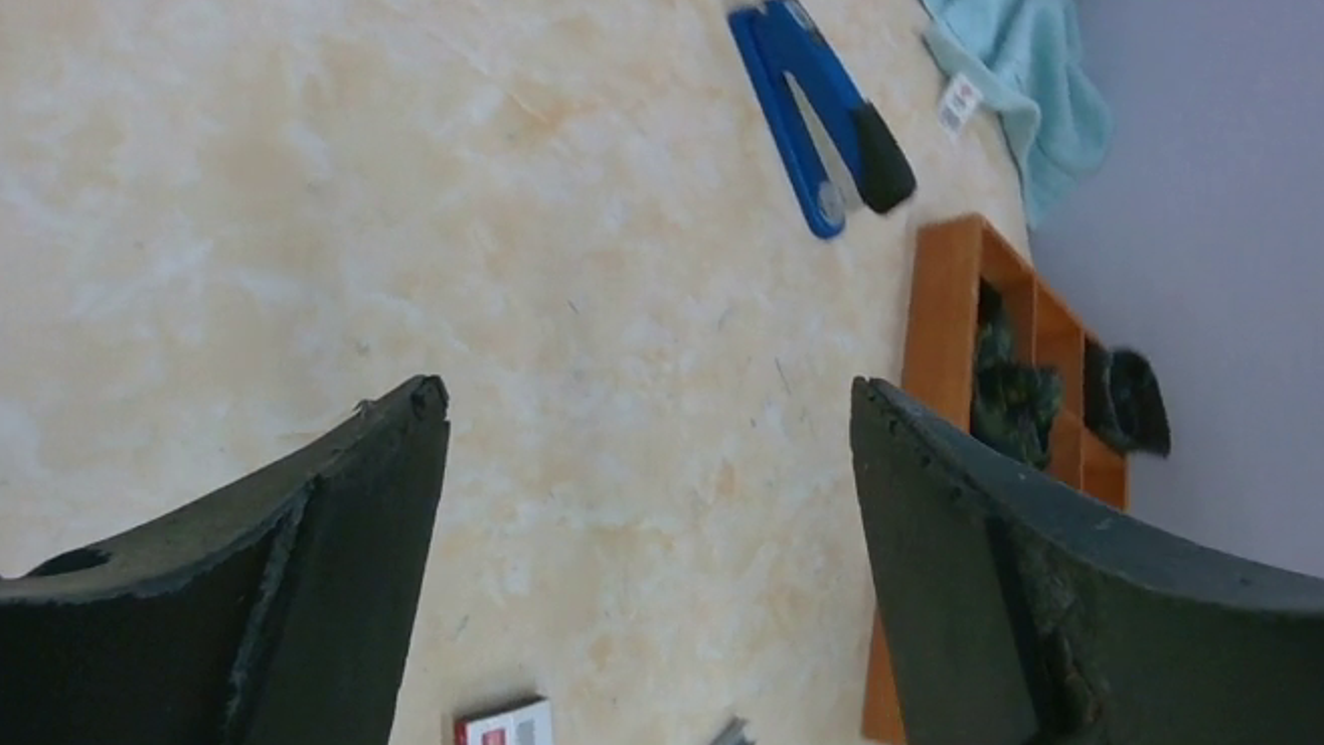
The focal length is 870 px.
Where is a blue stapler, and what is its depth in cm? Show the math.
Location: (848, 168)
Edge pixels: (771, 128), (857, 93)
Size in pixels = √((857 − 771)² + (128 − 93)²) = 93 px
Actual size ≈ 5.6 cm
Depth = focal length × actual size / size in pixels = 870 × 5.6 / 93 = 52.4 cm
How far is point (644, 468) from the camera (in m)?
0.41
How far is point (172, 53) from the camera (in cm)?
30.2
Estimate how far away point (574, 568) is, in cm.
37.6
